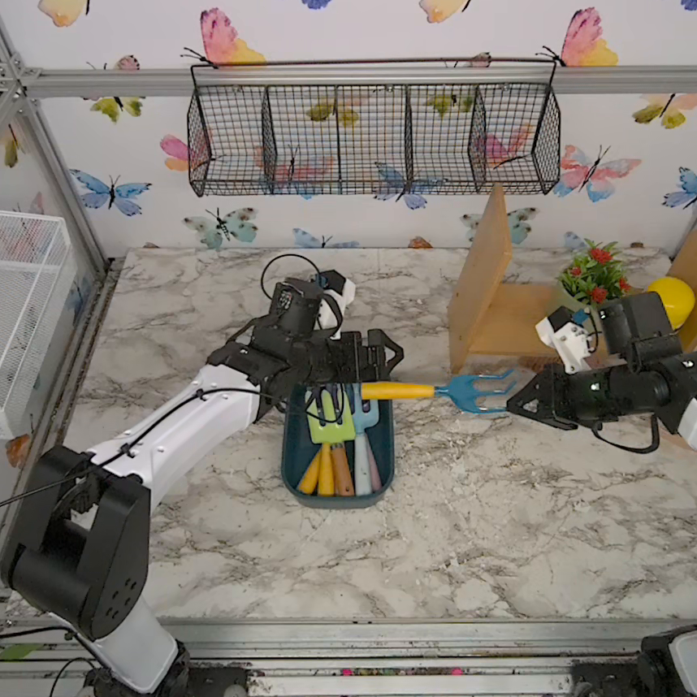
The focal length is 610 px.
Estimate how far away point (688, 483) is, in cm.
93.7
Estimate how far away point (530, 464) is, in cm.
95.6
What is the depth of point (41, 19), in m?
0.897
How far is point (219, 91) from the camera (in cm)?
94.3
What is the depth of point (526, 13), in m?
0.908
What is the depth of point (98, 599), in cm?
44.5
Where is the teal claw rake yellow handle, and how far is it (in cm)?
(326, 457), 91.9 cm
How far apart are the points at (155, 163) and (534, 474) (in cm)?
83.3
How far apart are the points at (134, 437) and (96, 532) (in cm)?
8.7
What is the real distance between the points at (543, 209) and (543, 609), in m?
0.720
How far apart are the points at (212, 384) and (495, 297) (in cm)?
45.7
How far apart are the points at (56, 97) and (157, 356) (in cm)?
45.4
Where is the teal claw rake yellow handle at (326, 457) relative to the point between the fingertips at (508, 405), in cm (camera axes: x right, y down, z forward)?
-24.6, 9.5, 11.9
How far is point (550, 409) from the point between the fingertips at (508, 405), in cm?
11.1
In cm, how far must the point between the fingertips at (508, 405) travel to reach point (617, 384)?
16.6
